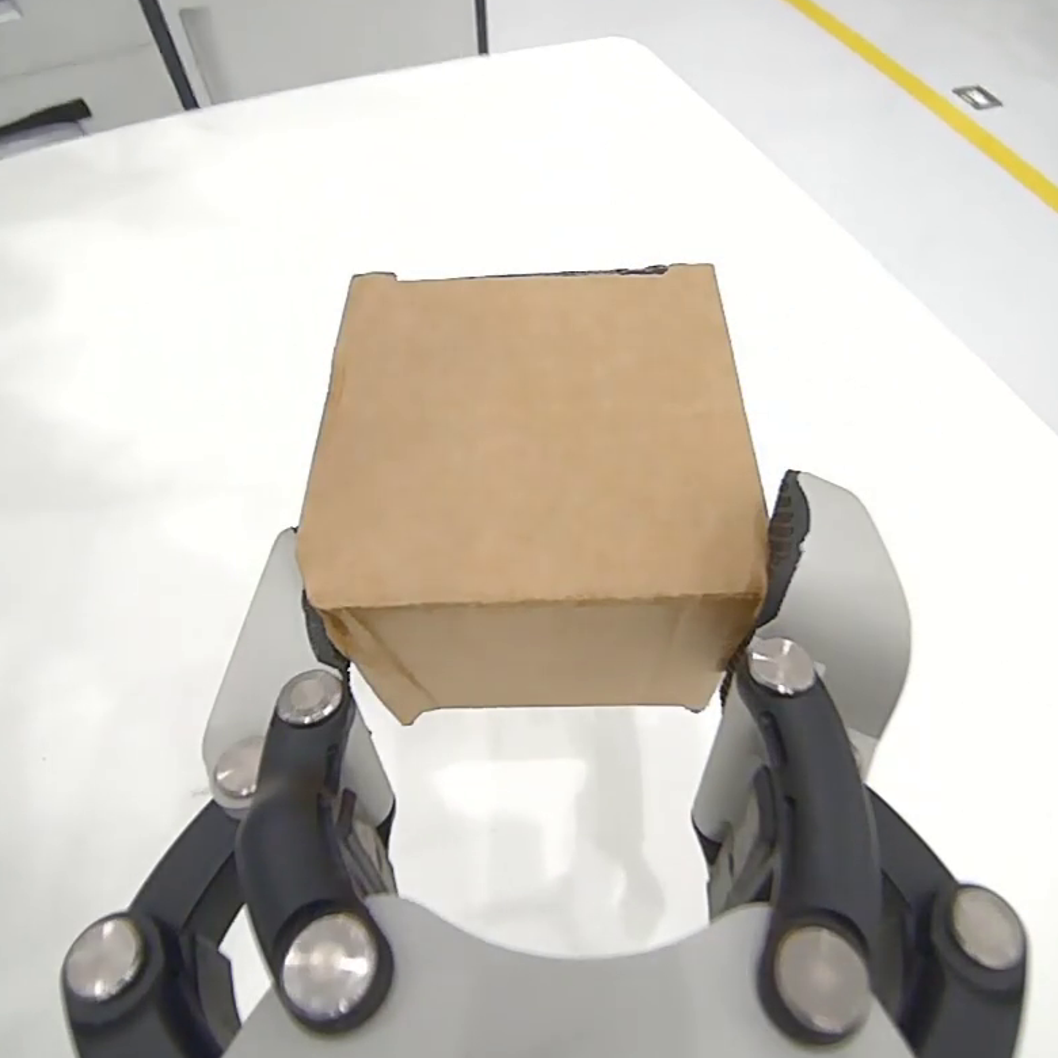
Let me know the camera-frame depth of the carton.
approx. 10.6 cm
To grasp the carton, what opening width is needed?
approx. 7.3 cm
